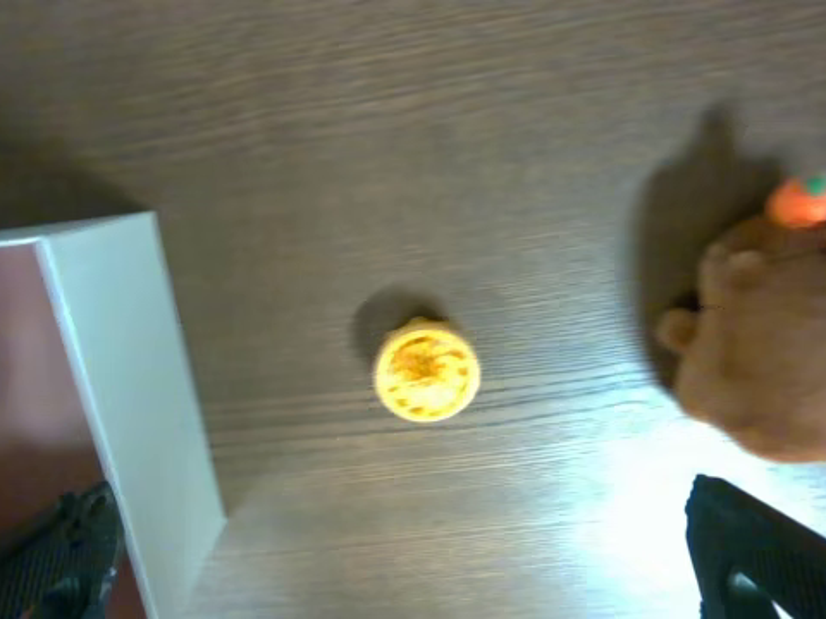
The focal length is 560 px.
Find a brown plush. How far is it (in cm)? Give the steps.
Pixel: (801, 370)
Edges: (791, 229), (791, 461)
Apparent size = 461 − 229 = 232 px
Real size ≈ 10.2 cm
Distance = focal length × real size ÷ apparent size = 560 × 10.2 ÷ 232 = 24.6 cm
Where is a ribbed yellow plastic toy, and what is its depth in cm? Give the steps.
Pixel: (425, 363)
Edges: (388, 336), (461, 409)
Apparent size = √((461 − 388)² + (409 − 336)²) = 103 px
Real size ≈ 5.4 cm
Distance = focal length × real size ÷ apparent size = 560 × 5.4 ÷ 103 = 29.4 cm
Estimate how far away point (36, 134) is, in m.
0.283
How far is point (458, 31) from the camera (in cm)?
26.6
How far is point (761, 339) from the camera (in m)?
0.240
